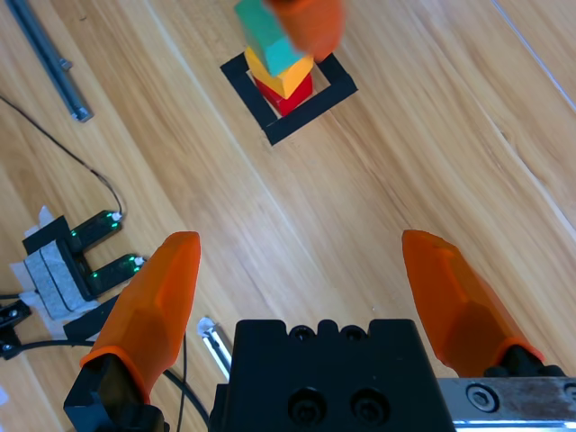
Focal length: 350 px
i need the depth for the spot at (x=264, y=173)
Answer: It's 35.6cm away.
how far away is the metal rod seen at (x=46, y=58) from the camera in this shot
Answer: 37.0cm or so.
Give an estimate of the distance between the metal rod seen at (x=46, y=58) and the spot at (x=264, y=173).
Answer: I get 26.4cm.
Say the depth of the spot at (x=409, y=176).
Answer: Estimated at 34.1cm.
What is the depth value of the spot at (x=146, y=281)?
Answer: The spot at (x=146, y=281) sits about 10.6cm away.
